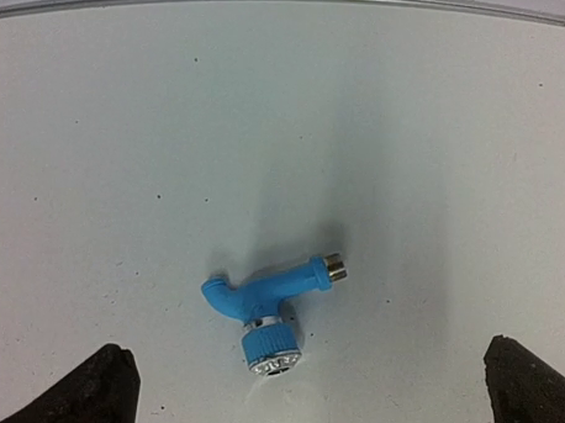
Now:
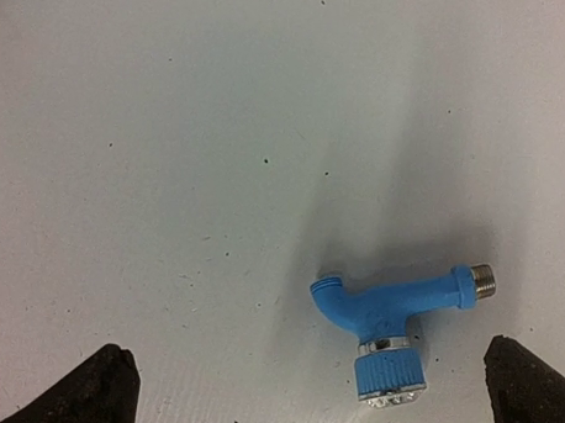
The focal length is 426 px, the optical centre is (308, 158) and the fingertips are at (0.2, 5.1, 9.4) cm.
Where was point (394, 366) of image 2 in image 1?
[269, 338]
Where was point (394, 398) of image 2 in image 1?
[273, 363]
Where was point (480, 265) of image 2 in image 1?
[332, 254]
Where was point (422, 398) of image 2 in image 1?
[303, 365]
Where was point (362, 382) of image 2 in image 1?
[248, 354]
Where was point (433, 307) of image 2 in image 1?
[298, 291]
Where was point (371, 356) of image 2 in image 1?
[251, 332]
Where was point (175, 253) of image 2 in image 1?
[97, 279]
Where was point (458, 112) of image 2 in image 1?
[309, 137]
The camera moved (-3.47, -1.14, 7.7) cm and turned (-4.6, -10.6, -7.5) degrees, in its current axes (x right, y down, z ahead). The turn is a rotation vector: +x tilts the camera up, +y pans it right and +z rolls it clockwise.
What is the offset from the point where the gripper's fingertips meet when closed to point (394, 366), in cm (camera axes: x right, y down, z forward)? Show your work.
Same point in image 1: (269, 338)
Lens distortion: too large to triangulate
Estimated depth ≈ 20.3 cm
Right of the camera ≈ 4.5 cm
Down from the camera ≈ 11.0 cm
From the fingertips = (right, down, depth) − fingertips = (4.5, 11.0, 20.3) − (0.2, 5.1, 9.4) = (4.3, 5.9, 10.9) cm
Between the fingers? no
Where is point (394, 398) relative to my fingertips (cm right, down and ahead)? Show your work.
Same point in image 1: (273, 363)
Lens distortion: too large to triangulate
Estimated depth ≈ 19.6 cm
Right of the camera ≈ 4.5 cm
Down from the camera ≈ 12.6 cm
From the fingertips = (right, down, depth) − fingertips = (4.5, 12.6, 19.6) − (0.2, 5.1, 9.4) = (4.3, 7.5, 10.2) cm
Between the fingers? no
